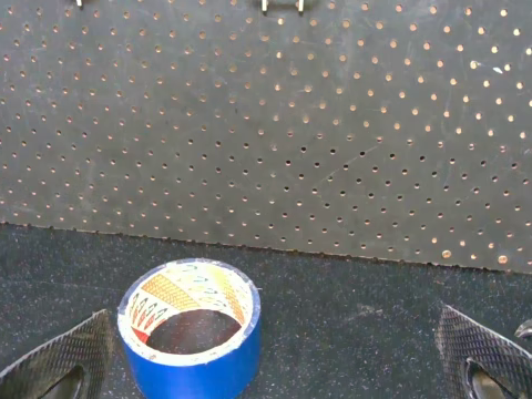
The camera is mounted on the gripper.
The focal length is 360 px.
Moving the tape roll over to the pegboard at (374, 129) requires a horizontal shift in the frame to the right.
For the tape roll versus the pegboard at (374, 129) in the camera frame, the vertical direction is down.
